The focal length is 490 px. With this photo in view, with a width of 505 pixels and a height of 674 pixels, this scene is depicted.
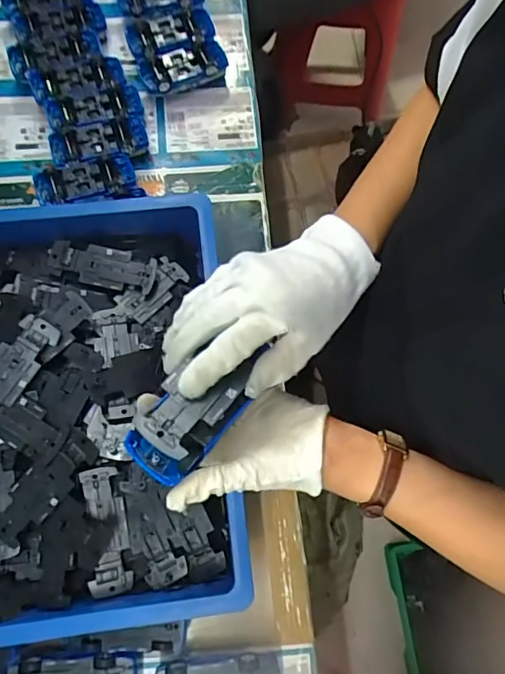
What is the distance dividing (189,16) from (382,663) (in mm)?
1393

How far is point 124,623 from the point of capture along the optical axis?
1.459 ft

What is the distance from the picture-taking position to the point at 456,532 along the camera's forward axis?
1.087 feet

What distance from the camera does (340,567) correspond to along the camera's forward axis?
3.488 ft

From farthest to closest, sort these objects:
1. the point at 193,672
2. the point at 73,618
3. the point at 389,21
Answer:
the point at 389,21 > the point at 193,672 > the point at 73,618

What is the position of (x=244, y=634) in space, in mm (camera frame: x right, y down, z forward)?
(-9, 334, 546)

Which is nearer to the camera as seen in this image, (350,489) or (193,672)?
(350,489)

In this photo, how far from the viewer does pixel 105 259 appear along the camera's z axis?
569mm

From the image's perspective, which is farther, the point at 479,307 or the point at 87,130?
the point at 87,130

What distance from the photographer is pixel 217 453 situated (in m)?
0.369

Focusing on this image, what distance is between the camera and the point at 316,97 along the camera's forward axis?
4.890ft

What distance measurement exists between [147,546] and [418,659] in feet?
3.063

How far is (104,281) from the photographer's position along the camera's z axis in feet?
1.853

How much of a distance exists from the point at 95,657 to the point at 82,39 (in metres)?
0.821

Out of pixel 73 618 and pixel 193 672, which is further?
pixel 193 672

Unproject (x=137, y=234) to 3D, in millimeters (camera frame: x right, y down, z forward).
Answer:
(-143, -127, 604)

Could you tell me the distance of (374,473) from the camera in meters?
0.358

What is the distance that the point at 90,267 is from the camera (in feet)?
1.860

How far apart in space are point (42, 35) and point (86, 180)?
26.0 cm

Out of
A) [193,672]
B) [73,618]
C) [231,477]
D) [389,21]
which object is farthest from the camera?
[389,21]

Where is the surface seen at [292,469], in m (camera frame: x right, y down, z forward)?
(0.028, 0.091, 0.335)

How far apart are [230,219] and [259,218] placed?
0.042 m

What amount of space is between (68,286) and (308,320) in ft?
1.160
